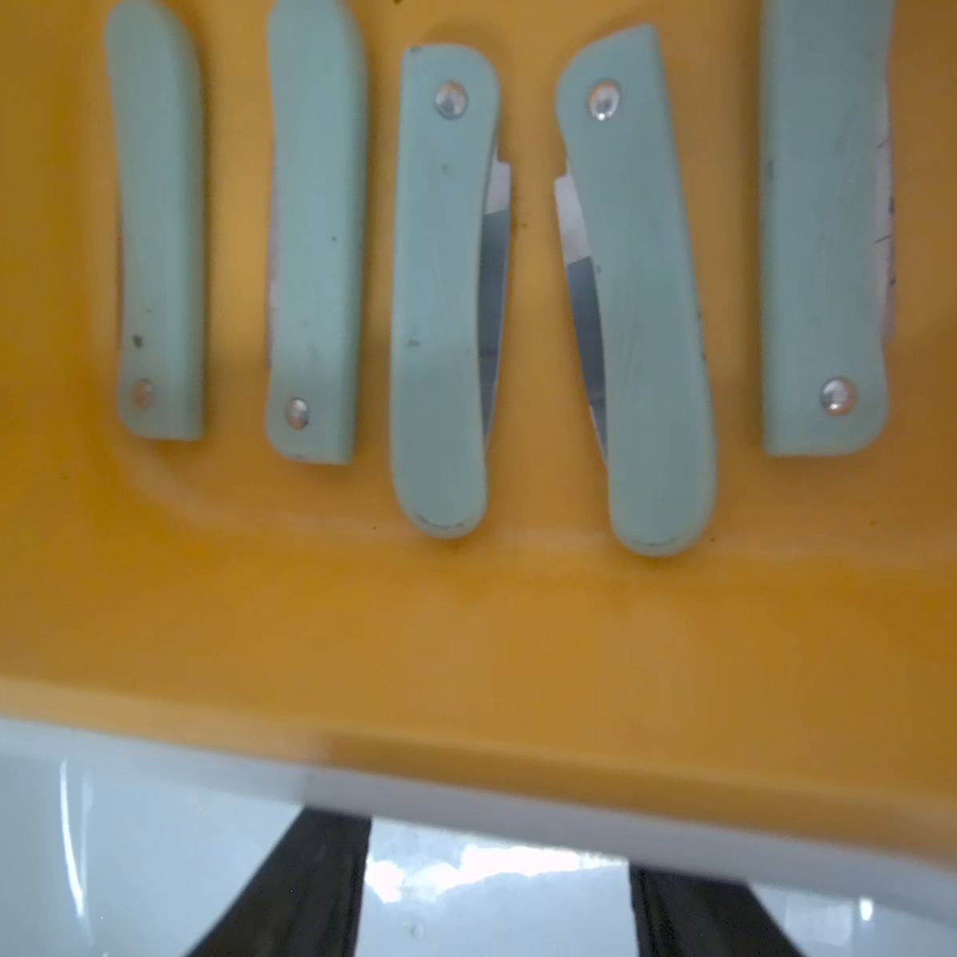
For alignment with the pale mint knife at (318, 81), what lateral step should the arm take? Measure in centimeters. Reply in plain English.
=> Relative to the jaws, the side-to-side position of the pale mint knife at (318, 81) is 4 centimeters to the left.
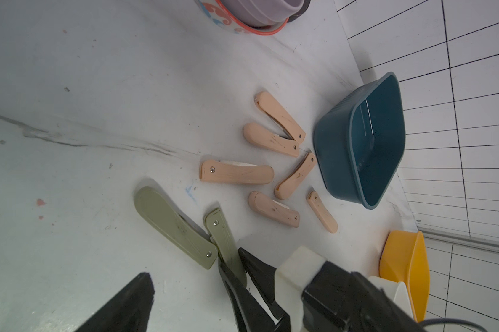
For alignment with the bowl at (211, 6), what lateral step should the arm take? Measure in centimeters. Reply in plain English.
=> Relative to the jaws, the side-to-side position of the bowl at (211, 6) is 3 centimeters to the left.
